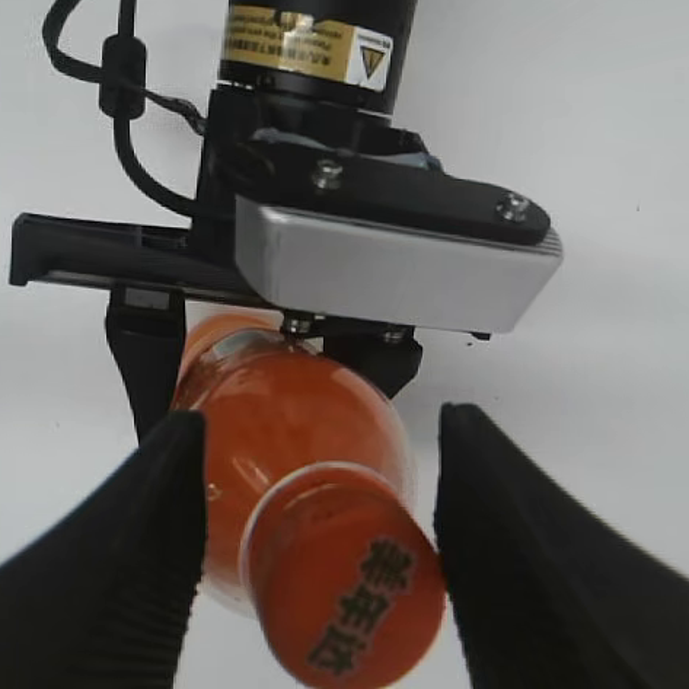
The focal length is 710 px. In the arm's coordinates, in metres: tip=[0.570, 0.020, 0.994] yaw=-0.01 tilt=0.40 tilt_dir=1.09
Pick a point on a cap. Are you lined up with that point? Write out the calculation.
Cap: at (364, 608)
Where the gripper would land: (324, 463)
Error right in the picture ≈ 0.002 m
Error up in the picture ≈ -0.018 m
Picture right, in the arm's axes = (cos(yaw), sin(yaw)) = (cos(-0.01), sin(-0.01)) = (1.000, -0.010)
Picture up, in the arm's axes = (-sin(yaw), cos(yaw)) = (0.010, 1.000)
Move = error right * picture right + error up * picture up = 0.002 * (1.000, -0.010) + (-0.018) * (0.010, 1.000) = (0.002, -0.018) m
Target = tip + move = (0.570, 0.020) + (0.002, -0.018) = (0.572, 0.002) m
Length of the move = sqrt(0.002^2 + (-0.018)^2) = 0.018 m
Lined up (within 0.02 m)? 0.018 < 0.02, so yes
